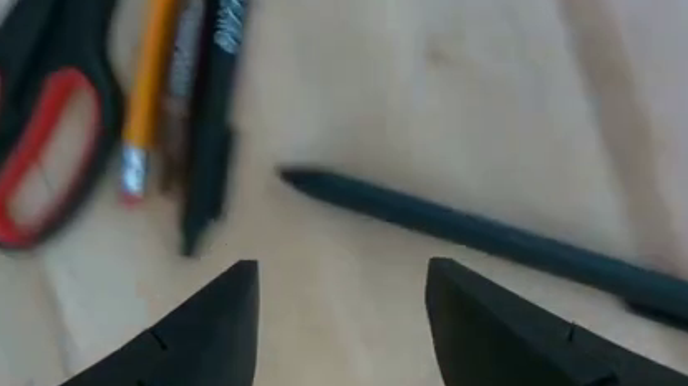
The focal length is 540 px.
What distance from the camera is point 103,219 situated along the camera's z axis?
0.567 feet

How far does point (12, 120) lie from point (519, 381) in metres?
0.168

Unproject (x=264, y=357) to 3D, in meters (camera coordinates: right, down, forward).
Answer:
(-0.026, 0.052, 0.170)

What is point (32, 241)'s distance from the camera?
0.566 feet

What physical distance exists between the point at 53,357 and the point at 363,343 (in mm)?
110

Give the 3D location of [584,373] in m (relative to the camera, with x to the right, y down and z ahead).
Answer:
(0.028, 0.021, 0.065)

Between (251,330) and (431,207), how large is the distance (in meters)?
0.079

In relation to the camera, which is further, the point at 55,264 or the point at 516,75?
the point at 55,264

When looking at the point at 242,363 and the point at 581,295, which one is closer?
the point at 242,363

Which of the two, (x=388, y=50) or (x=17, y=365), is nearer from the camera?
(x=388, y=50)

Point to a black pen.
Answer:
(539, 257)

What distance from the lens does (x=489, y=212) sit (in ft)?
0.512

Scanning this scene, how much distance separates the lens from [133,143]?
16.3 centimetres

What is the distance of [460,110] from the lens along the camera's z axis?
154mm

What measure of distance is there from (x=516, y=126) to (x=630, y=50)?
0.034 metres

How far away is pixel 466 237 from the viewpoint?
0.154 metres

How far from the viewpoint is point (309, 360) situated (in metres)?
0.168

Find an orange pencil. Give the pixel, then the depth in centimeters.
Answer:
(166, 33), 16.1 centimeters

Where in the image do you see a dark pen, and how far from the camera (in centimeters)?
(216,83), 15.8 centimeters

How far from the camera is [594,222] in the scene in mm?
153
